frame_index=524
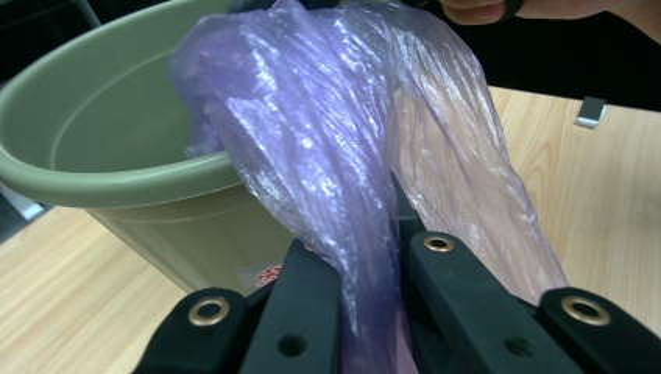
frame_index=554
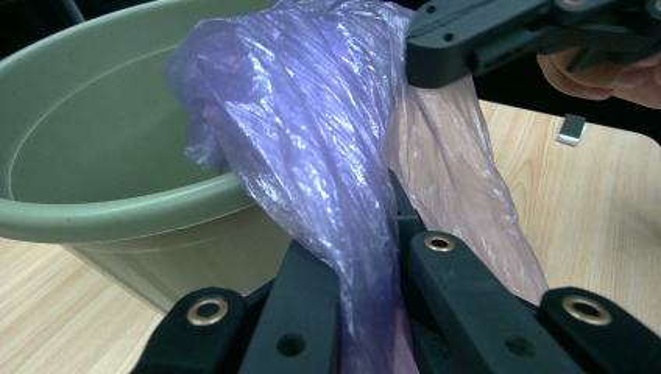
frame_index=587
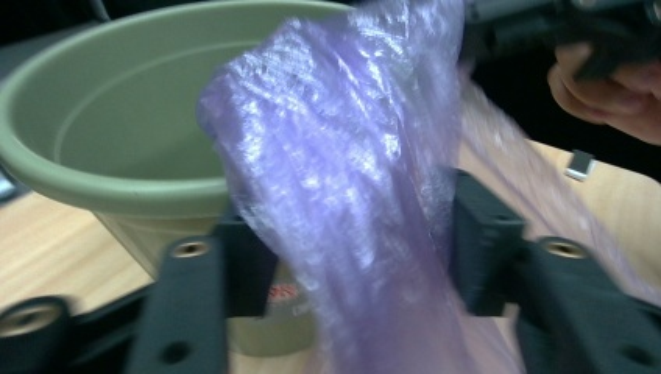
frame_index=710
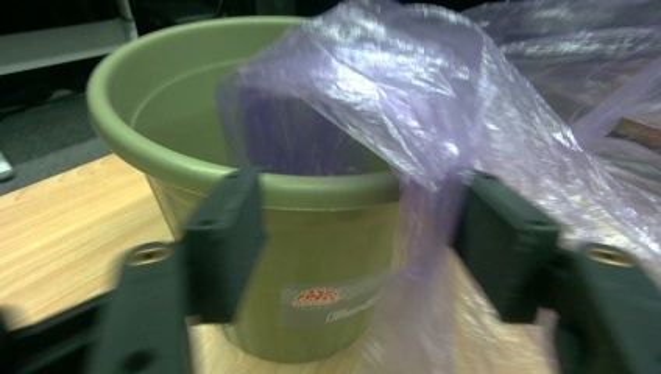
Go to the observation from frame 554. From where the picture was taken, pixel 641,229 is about 30.3 cm away.
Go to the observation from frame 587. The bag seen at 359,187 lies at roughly 8.4 cm from the camera.
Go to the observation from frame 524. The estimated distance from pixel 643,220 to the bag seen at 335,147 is 34.4 cm.
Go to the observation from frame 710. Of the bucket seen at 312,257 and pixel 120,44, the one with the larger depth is pixel 120,44.
